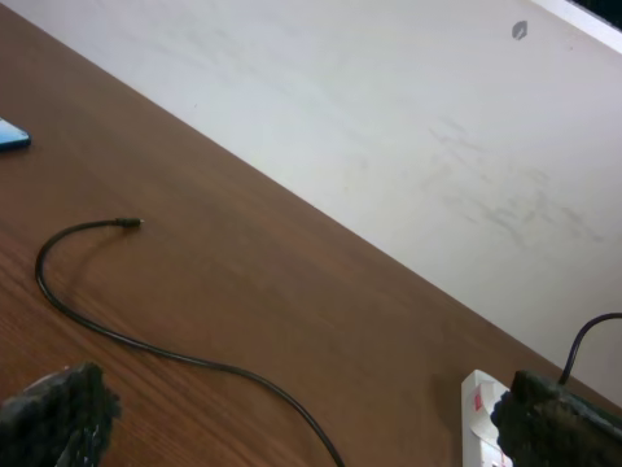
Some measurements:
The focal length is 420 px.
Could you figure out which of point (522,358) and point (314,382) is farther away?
Point (522,358).
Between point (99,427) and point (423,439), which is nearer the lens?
Point (99,427).
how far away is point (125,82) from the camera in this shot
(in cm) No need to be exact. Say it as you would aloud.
Sixty-seven centimetres.
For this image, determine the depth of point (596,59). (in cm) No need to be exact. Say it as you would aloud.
Forty-nine centimetres.
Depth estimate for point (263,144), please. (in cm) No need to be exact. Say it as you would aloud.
Sixty-three centimetres.
